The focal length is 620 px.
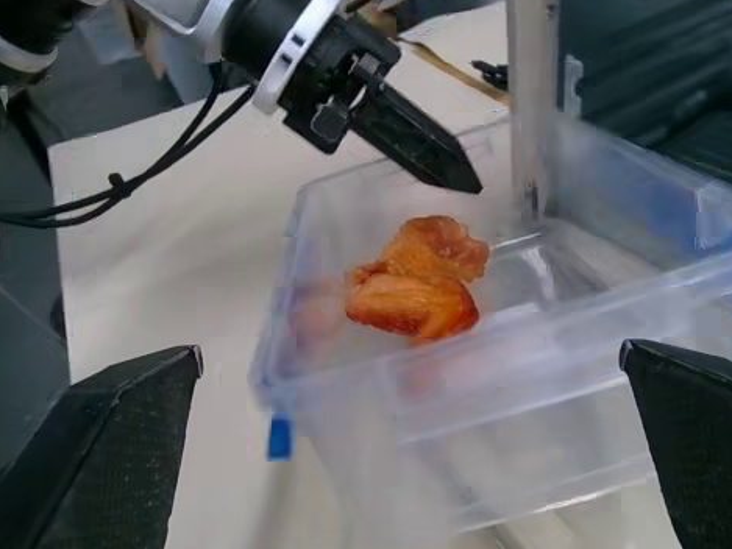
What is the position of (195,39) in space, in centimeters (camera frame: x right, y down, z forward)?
(-7.8, -10.8, 29.1)

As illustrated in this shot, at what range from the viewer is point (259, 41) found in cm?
28.9

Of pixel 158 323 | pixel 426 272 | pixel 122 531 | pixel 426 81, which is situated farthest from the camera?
pixel 426 81

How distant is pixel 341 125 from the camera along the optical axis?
0.975ft

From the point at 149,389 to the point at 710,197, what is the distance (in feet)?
0.680

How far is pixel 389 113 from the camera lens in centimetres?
30.4

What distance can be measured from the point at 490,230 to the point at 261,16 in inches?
6.72

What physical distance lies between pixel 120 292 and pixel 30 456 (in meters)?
0.386

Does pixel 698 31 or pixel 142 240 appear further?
pixel 142 240

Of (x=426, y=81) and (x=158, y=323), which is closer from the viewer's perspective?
(x=158, y=323)

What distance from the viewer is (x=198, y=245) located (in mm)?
456

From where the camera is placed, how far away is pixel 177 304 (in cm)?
40.8

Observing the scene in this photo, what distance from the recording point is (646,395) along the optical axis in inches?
3.67

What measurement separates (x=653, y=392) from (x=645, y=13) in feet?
0.975

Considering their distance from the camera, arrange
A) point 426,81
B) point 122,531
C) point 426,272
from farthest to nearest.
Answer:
1. point 426,81
2. point 426,272
3. point 122,531

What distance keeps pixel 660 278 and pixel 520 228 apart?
0.198 m

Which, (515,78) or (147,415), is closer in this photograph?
(147,415)

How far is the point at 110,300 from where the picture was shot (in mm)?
423

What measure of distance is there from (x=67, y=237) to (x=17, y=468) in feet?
1.539

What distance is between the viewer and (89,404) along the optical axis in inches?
2.86

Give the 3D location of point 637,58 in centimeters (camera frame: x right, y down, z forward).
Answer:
(14.8, -11.8, 33.5)

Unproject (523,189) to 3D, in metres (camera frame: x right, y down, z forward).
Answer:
(0.089, -0.048, 0.347)

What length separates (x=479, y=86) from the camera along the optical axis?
1.932ft
